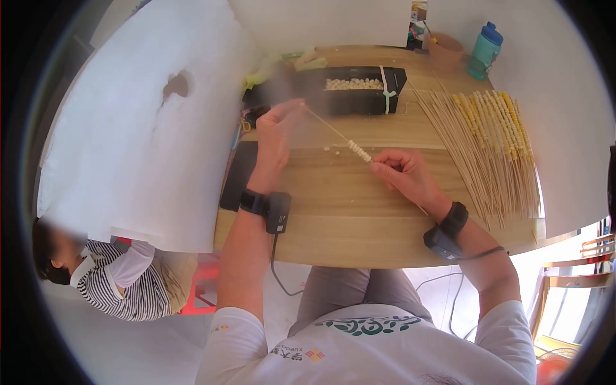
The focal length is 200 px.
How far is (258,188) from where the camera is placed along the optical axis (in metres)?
0.320

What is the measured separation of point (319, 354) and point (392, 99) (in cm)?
45.6

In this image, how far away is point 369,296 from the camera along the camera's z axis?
0.443 m

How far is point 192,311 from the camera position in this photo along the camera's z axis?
639 mm

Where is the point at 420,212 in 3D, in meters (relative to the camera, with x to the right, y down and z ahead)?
(0.173, 0.040, 0.320)

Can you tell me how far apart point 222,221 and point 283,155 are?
0.211 metres

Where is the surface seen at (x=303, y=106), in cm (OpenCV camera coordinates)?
(-3.8, -15.6, 34.1)

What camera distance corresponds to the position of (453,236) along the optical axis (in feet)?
0.825

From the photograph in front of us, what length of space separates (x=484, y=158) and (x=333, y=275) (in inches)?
17.09

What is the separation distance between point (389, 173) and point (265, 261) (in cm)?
26.0

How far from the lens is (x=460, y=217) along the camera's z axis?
25.6cm

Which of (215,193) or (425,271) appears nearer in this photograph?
(215,193)

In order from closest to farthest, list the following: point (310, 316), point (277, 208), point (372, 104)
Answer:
point (277, 208)
point (372, 104)
point (310, 316)

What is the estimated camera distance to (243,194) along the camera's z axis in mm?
318

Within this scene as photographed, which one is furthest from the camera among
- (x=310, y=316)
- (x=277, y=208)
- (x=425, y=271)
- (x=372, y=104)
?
(x=425, y=271)

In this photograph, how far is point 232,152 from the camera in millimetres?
446

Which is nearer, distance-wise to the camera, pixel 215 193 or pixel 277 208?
pixel 277 208

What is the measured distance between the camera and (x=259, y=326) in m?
0.239

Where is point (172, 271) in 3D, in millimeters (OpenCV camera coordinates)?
(-631, 338, 584)

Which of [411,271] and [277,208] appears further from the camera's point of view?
[411,271]

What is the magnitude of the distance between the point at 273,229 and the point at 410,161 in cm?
24.4

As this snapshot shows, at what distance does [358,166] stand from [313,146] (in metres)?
0.104

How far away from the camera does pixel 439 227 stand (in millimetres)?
257
